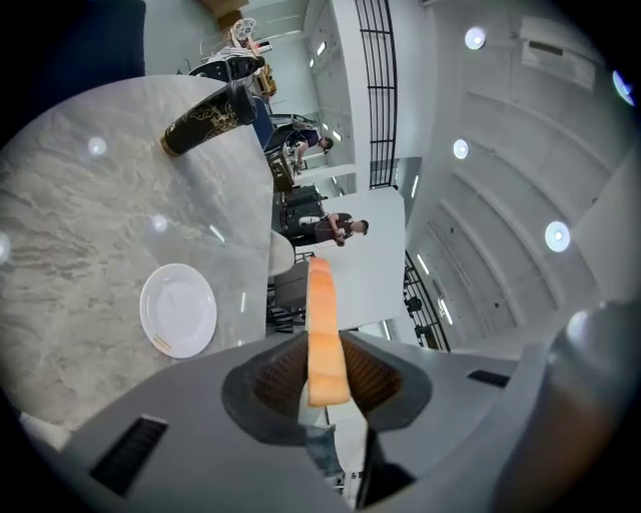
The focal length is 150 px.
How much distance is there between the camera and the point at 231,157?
437 millimetres

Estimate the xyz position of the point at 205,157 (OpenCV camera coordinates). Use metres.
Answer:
(-0.305, -0.265, 0.299)

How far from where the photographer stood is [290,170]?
2.32 meters

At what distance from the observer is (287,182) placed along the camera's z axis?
2.07 metres

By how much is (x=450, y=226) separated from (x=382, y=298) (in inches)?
155.86

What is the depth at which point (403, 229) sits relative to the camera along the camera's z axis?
328.6 centimetres

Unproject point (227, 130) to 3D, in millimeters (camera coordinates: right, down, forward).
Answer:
(-167, -229, 198)

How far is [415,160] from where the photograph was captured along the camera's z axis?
3.90 metres

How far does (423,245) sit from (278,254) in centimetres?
678.2

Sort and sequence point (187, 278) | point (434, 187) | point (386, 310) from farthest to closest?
1. point (434, 187)
2. point (386, 310)
3. point (187, 278)

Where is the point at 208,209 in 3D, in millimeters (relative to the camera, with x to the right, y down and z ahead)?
(-272, -116, 309)

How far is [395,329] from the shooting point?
3.41 meters

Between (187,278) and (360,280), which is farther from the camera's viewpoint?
(360,280)

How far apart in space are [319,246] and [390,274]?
1613 millimetres

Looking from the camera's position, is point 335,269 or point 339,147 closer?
point 335,269

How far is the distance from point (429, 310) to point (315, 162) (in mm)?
6143

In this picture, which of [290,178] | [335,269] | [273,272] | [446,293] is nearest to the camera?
[273,272]

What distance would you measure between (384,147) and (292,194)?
282.7 centimetres

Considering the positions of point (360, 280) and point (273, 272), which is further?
point (360, 280)

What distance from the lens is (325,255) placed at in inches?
129.42

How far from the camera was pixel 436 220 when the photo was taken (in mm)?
4788

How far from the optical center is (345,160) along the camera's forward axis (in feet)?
13.52

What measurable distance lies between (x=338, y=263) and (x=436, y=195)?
177.57 inches
